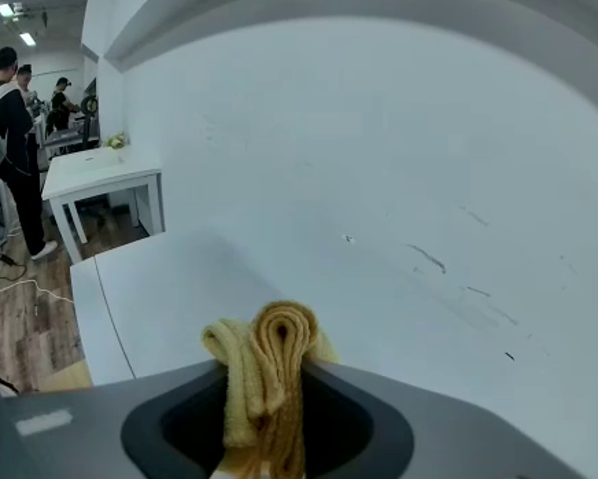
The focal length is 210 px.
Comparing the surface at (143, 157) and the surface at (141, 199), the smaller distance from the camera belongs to the surface at (143, 157).
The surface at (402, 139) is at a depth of 31 cm.
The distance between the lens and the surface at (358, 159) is 37 cm.
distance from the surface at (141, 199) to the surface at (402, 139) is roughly 188 cm
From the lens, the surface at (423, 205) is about 32 cm away.
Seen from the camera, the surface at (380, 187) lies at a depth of 36 cm.
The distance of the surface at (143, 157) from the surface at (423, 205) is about 147 cm.
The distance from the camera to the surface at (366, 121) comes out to 34 cm.
